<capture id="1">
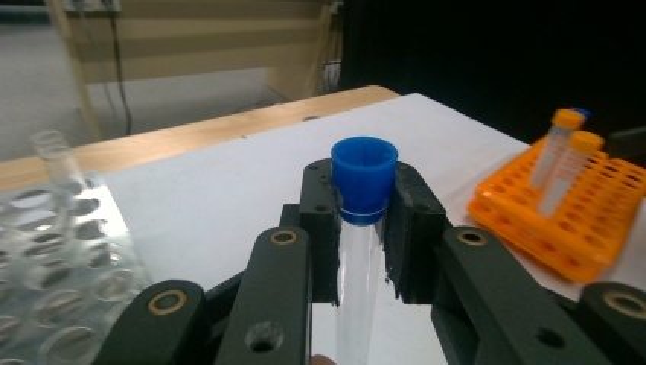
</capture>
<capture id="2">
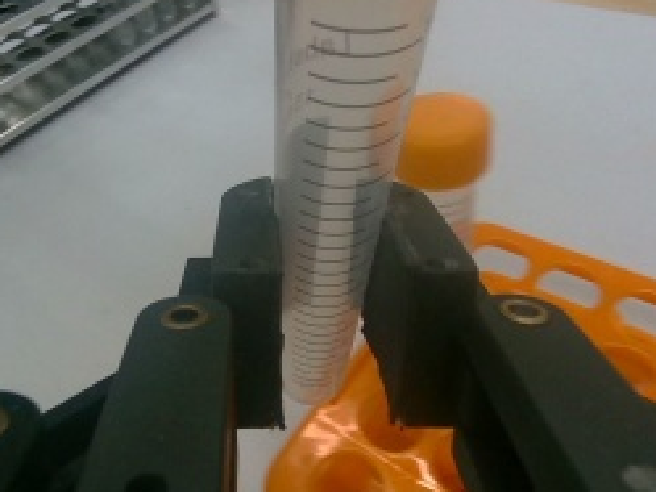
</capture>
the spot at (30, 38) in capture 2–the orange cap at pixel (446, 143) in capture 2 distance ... 33.8 cm.
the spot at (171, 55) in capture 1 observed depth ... 142.4 cm.
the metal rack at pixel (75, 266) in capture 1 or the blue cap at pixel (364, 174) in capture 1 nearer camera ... The blue cap.
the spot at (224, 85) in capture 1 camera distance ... 225.0 cm.
